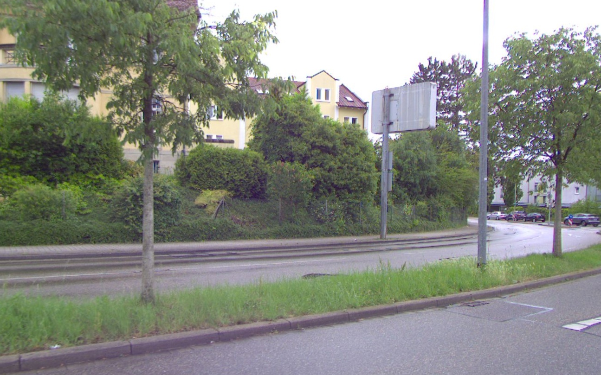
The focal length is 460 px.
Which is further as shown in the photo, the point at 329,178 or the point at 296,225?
the point at 329,178

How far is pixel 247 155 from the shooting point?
2112 centimetres

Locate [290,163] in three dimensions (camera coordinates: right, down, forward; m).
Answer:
(-0.49, -0.99, 19.93)

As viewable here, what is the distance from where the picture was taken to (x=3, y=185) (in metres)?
14.9

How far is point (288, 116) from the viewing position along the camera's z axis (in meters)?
23.3

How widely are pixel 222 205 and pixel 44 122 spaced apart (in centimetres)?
778

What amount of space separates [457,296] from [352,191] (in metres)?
15.9

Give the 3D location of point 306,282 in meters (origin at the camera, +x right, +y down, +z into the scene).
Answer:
(0.08, 1.44, 7.20)

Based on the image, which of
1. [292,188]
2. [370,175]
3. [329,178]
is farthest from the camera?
[370,175]

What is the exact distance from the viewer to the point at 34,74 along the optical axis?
5.54 metres

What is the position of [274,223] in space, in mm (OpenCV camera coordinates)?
(-1190, 1507, 19989)

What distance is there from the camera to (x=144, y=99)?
17.9 feet

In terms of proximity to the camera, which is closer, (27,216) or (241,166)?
(27,216)

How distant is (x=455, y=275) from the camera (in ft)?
28.7

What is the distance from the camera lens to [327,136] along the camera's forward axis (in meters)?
23.2

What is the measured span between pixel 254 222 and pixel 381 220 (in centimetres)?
662

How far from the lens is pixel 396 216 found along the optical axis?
28.5 m

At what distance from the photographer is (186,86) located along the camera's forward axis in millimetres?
5616

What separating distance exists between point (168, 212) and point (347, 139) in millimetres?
11744

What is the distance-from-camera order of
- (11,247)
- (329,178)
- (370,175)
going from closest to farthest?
(11,247)
(329,178)
(370,175)

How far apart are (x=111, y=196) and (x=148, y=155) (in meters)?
11.0

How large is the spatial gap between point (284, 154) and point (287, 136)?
2.89ft
